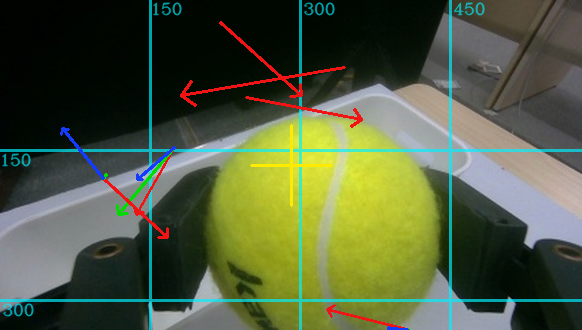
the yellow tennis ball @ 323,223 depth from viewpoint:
2.5 inches
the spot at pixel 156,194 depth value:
7.5 inches
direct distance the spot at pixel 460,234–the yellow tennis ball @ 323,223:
1.5 inches
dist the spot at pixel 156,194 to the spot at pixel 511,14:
66.3 inches
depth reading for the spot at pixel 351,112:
9.6 inches
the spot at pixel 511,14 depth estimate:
51.5 inches
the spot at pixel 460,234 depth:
3.0 inches
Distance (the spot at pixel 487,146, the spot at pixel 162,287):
16.7 inches
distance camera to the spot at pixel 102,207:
6.9 inches
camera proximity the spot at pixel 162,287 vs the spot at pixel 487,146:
the spot at pixel 162,287
